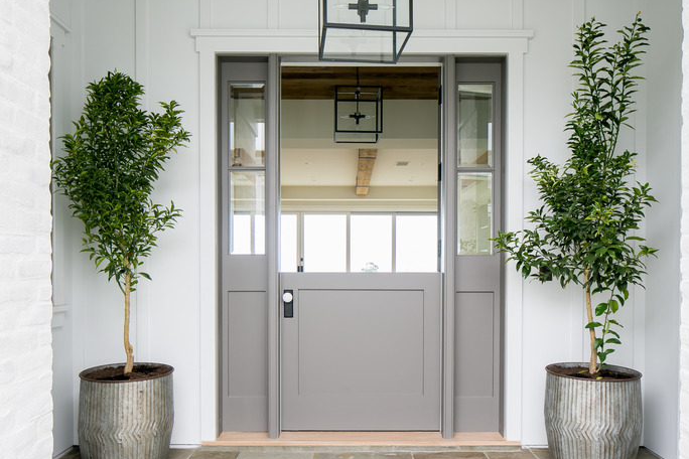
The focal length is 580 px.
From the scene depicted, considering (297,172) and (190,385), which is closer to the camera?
(190,385)

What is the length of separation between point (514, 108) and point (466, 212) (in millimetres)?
612

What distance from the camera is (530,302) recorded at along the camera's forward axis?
3.05m

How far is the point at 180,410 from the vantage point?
3090mm

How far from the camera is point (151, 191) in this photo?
9.64 ft

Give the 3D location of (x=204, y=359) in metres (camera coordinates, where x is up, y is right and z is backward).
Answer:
(-0.69, -0.73, -3.08)

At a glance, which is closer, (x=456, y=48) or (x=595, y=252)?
(x=595, y=252)

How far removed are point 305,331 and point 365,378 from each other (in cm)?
42

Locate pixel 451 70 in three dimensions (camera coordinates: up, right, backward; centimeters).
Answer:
(86, 58, -312)

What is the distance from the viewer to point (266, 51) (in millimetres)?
3089

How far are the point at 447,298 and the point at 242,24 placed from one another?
183cm

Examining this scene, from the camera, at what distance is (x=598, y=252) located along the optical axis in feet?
7.96

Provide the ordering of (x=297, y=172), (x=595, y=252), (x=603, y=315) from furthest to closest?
(x=297, y=172), (x=603, y=315), (x=595, y=252)

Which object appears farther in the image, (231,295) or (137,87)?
(231,295)

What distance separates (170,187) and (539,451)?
236 cm

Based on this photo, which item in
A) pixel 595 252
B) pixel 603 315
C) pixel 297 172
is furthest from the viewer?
pixel 297 172

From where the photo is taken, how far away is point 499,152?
3169 millimetres

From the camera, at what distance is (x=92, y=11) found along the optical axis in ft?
10.1

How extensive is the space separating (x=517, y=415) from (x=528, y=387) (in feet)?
0.52

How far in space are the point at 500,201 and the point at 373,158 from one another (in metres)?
4.36

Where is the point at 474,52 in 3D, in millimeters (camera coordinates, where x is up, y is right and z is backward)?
(939, 693, -3060)

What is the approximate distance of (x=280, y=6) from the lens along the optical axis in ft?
10.1

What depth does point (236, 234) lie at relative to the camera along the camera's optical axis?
3.24 metres
